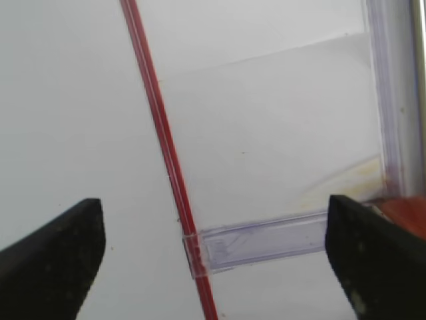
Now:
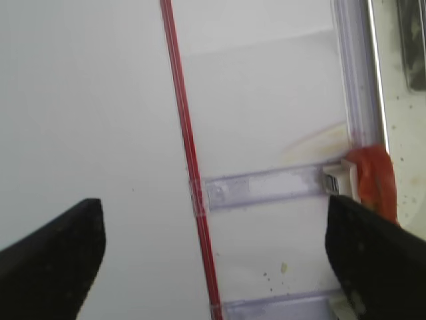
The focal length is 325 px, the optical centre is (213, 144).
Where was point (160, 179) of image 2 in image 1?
[143, 235]
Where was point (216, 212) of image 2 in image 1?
[219, 270]
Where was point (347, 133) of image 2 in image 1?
[381, 169]
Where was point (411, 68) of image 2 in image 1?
out of view
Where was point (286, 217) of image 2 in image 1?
[304, 271]
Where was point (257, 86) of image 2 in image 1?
[263, 114]
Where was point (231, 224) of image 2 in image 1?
[237, 282]
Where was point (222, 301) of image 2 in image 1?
out of view
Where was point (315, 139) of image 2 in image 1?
[340, 177]
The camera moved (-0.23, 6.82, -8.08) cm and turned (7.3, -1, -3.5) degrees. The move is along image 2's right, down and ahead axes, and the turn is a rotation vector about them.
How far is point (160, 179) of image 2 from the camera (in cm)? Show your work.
Match in image 1: (143, 235)
Lens distortion: small
Corrected for the turn = (143, 235) rotated by (-7.3, 1, 3.5) degrees = (139, 277)
Disparity in y = 277 - 179 = 98 px
Pixels from centre = 277 - 144 = 133 px
Depth = (focal length * move down - pixels from centre * move ahead) / disparity = (325 * 6.82 - 133 * (-8.08)) / 98 = (2216.5 - (-1074.64)) / 98 = 3291.14 / 98 = 33.6 cm
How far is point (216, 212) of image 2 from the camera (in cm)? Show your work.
Match in image 1: (219, 270)
Lens distortion: small
Corrected for the turn = (219, 270) rotated by (-7.3, 1, 3.5) degrees = (216, 321)
Disparity in y = 321 - 212 = 109 px
Pixels from centre = 321 - 144 = 177 px
Depth = (focal length * move down - pixels from centre * move ahead) / disparity = (325 * 6.82 - 177 * (-8.08)) / 109 = (2216.5 - (-1430.16)) / 109 = 3646.66 / 109 = 33.5 cm
